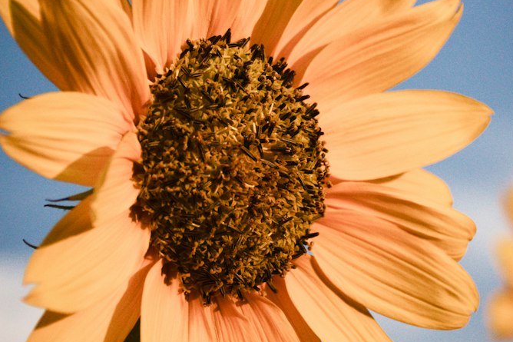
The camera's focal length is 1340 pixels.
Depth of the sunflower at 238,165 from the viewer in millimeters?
274 mm
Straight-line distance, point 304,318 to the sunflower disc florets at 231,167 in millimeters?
40 mm
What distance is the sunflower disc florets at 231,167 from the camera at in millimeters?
273 mm
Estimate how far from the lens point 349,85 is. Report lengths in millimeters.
301 mm
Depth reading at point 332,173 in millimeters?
298 mm
